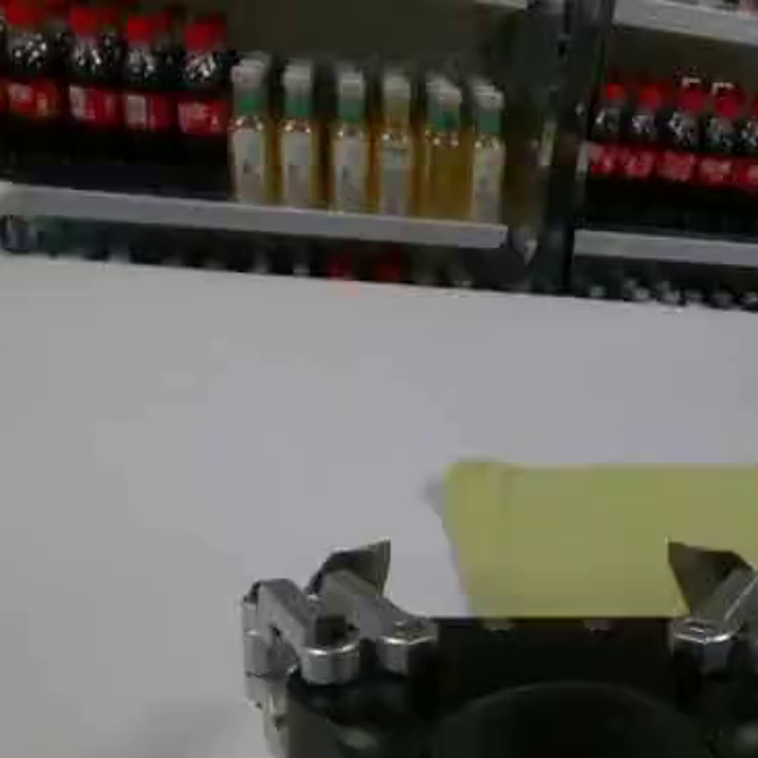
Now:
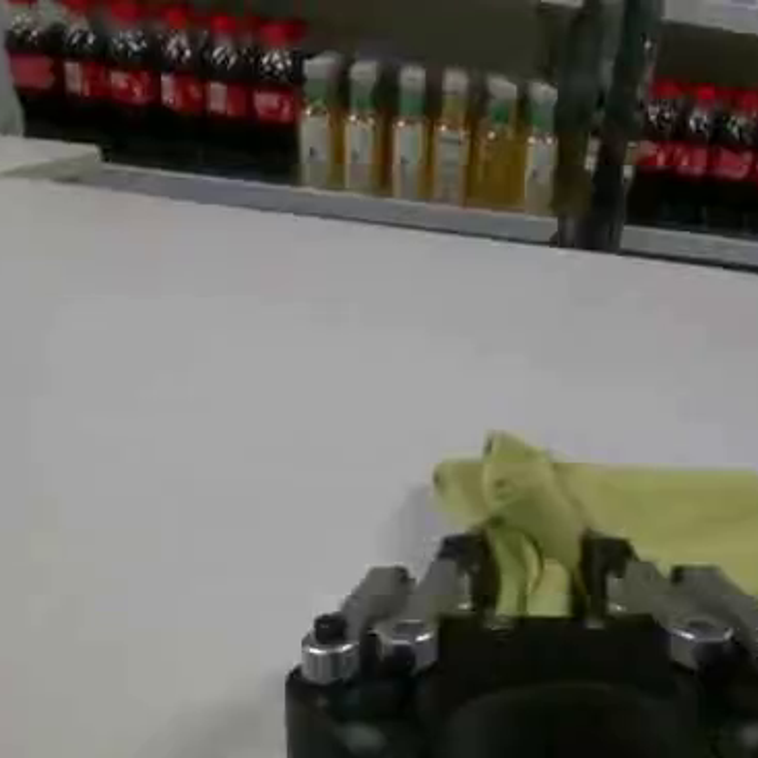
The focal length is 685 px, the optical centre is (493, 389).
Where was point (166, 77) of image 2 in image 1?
[75, 89]
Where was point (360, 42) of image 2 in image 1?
[283, 36]
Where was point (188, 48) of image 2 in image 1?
[99, 56]
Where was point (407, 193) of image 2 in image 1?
[351, 205]
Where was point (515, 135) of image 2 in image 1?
[460, 141]
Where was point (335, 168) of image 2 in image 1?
[272, 182]
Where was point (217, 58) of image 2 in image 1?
[134, 67]
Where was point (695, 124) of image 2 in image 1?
[639, 126]
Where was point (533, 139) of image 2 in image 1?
[480, 145]
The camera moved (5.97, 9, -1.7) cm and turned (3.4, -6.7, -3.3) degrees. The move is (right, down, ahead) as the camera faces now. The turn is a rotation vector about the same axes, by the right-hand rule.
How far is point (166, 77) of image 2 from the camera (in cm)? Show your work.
In image 1: (75, 89)
Lens distortion: small
With the camera's turn undone = (75, 89) rotated by (-3.4, 6.7, 3.3) degrees = (201, 133)
Disparity in y = 133 - 77 = 56 px
Pixels from centre = 133 - 389 = -256 px
Depth = (focal length · move down - pixels from centre · move ahead) / disparity = (685 · 9 - (-256) · (-1.7)) / 56 = (6165 - 435.2) / 56 = 5729.8 / 56 = 102.3 cm
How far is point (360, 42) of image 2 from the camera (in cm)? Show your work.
In image 1: (283, 36)
Lens distortion: small
With the camera's turn undone = (283, 36) rotated by (-3.4, 6.7, 3.3) degrees = (391, 86)
Disparity in y = 86 - 42 = 44 px
Pixels from centre = 86 - 389 = -303 px
Depth = (focal length · move down - pixels from centre · move ahead) / disparity = (685 · 9 - (-303) · (-1.7)) / 44 = (6165 - 515.1) / 44 = 5649.9 / 44 = 128.4 cm
